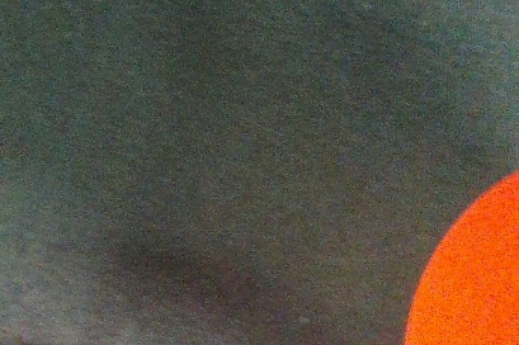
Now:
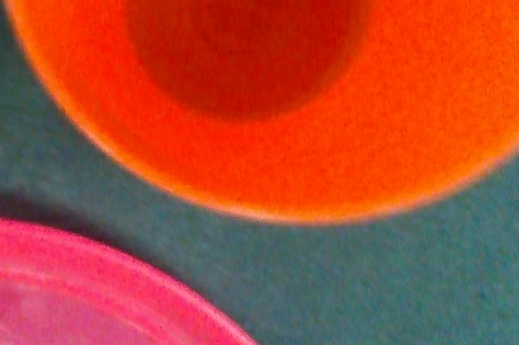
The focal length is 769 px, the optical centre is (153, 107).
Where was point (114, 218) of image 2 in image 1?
out of view
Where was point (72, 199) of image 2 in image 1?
out of view
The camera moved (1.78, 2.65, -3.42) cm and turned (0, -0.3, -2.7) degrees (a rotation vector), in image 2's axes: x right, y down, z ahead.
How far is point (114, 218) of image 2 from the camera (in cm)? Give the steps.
Match in image 1: out of view, so can't triangulate
Estimated depth ≈ 17.8 cm
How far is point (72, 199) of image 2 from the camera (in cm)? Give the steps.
Match in image 1: out of view, so can't triangulate
Estimated depth ≈ 17.8 cm
